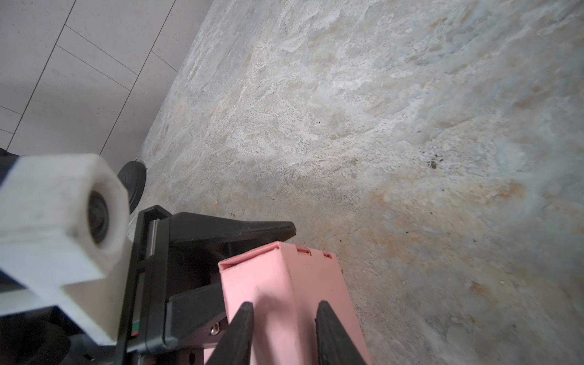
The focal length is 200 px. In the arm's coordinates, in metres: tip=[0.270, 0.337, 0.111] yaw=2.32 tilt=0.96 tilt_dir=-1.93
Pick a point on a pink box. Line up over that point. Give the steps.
Pink box: pixel (283, 276)
Where the gripper would land: (278, 314)
Offset right in the picture ≈ 0.005 m
Offset up in the picture ≈ 0.014 m
Picture right, in the arm's axes = (cos(yaw), sin(yaw)) = (cos(2.32), sin(2.32)) = (-0.681, 0.732)
Picture up, in the arm's axes = (-sin(yaw), cos(yaw)) = (-0.732, -0.681)
Move = offset right * picture right + offset up * picture up = 0.005 * (-0.681, 0.732) + 0.014 * (-0.732, -0.681) = (-0.014, -0.006) m
Goal = tip + move = (0.270, 0.337) + (-0.014, -0.006) = (0.256, 0.331) m
Distance to move = sqrt((-0.014)^2 + (-0.006)^2) = 0.015 m
Already lined up (within 0.02 m)? 0.015 < 0.02, so yes
